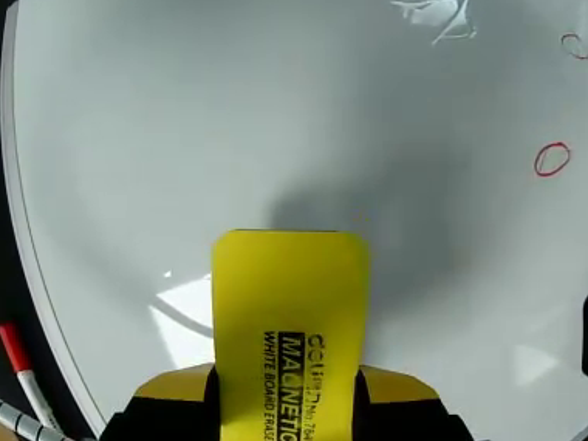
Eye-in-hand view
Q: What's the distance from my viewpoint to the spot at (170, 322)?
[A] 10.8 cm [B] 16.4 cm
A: B
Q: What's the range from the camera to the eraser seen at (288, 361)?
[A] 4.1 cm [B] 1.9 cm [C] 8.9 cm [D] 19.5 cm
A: C
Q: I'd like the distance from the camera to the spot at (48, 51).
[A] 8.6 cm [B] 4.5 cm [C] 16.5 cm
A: C
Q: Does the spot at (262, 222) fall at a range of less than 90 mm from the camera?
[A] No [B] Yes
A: A
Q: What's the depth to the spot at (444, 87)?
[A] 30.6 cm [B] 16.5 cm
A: B
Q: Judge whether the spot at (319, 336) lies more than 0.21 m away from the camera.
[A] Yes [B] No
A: B
